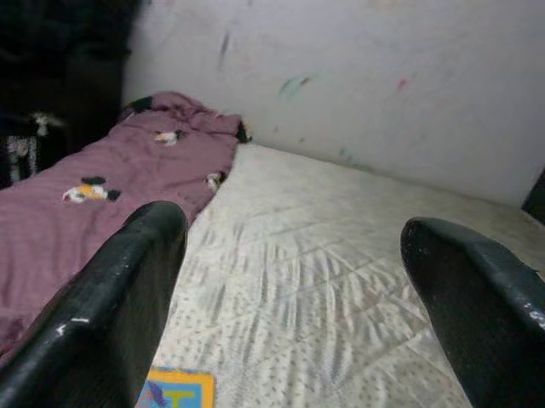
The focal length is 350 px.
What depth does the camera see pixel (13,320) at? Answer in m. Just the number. 0.411
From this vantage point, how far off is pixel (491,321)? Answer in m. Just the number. 0.065
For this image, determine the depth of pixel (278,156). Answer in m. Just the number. 1.380
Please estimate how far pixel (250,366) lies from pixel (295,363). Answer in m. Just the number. 0.071
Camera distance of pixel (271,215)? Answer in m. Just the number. 0.931
